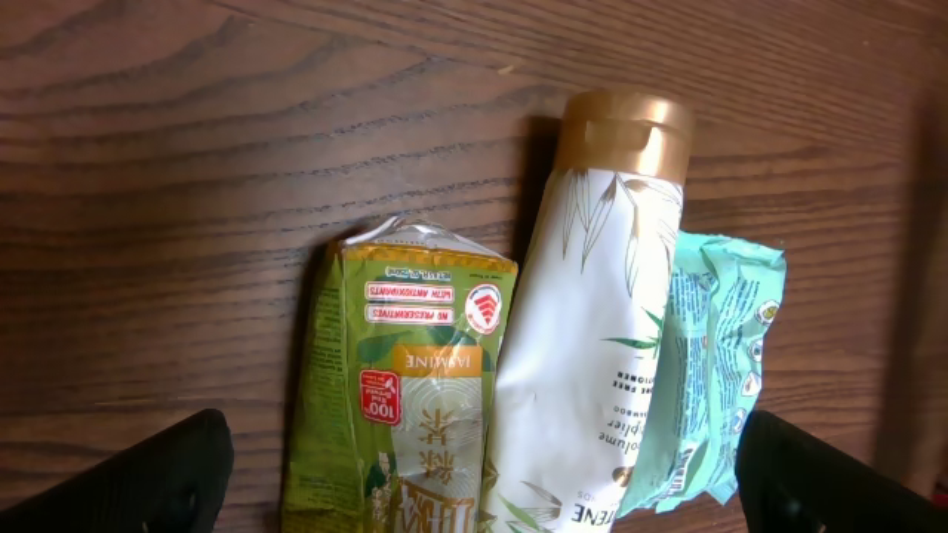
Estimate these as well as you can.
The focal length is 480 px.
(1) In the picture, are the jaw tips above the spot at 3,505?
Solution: Yes.
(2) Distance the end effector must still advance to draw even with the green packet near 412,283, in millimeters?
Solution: It's 46 mm.
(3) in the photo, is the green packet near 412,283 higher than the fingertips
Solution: Yes.
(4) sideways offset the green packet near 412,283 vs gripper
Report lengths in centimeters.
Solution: Looks like 1.7 cm to the left.
